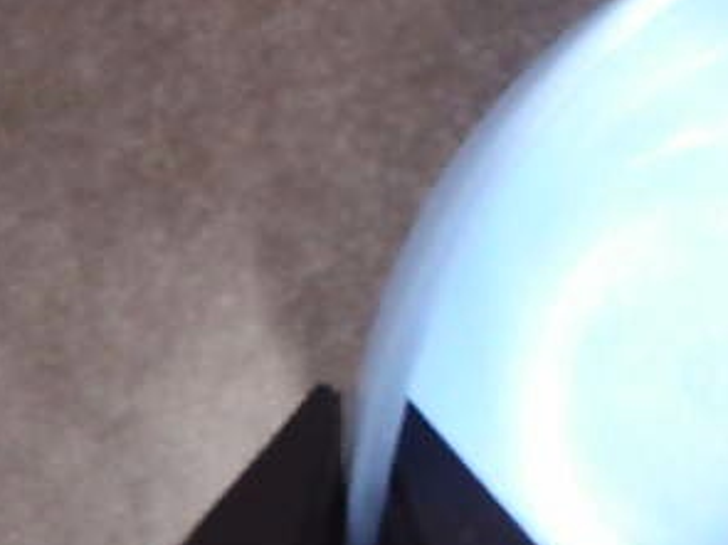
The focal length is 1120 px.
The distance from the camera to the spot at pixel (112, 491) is 6.1in.
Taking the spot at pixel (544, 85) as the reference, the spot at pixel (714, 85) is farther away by 1.5in.
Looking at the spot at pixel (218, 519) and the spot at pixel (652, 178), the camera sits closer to the spot at pixel (218, 519).
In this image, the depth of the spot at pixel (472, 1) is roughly 6.1in.
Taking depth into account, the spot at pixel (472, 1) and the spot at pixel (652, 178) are 1.4in apart.
